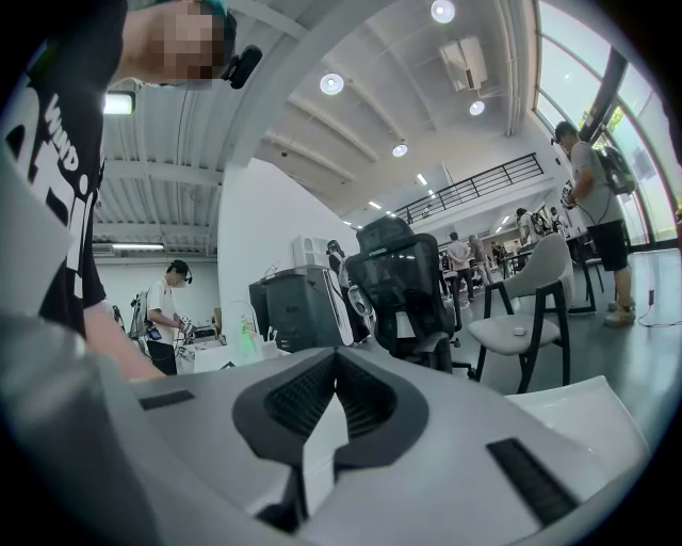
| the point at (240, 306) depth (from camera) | 1.20 m |
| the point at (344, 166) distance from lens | 5.79 m |
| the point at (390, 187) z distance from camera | 5.62 m |
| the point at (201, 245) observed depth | 3.18 m |
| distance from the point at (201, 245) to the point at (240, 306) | 3.33 m |
